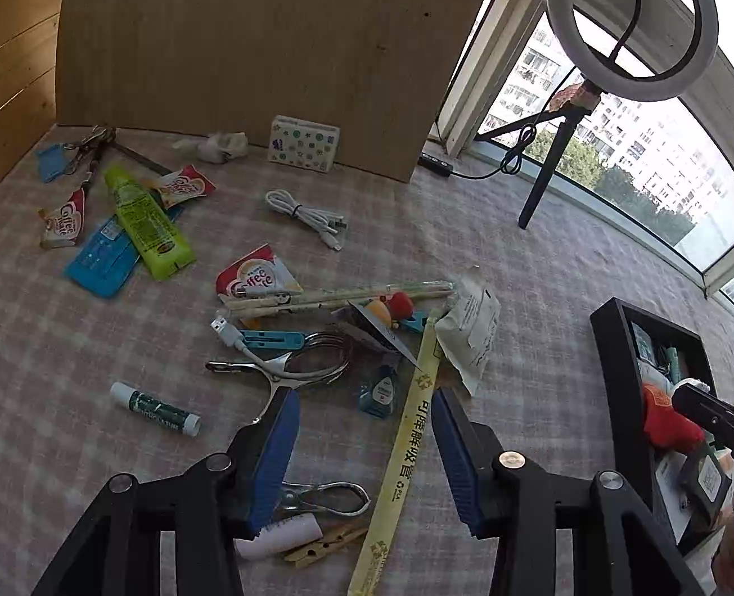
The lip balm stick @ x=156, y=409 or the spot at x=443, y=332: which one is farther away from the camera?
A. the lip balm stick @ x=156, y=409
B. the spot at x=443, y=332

B

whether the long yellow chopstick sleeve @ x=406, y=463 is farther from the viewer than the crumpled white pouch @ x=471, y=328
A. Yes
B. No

B

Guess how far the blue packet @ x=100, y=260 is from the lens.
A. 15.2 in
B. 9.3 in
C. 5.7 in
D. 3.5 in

B

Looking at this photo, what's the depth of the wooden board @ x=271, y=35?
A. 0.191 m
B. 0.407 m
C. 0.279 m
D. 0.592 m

C

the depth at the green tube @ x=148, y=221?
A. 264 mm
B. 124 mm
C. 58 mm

A

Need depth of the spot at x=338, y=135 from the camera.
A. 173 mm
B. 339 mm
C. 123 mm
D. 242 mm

B

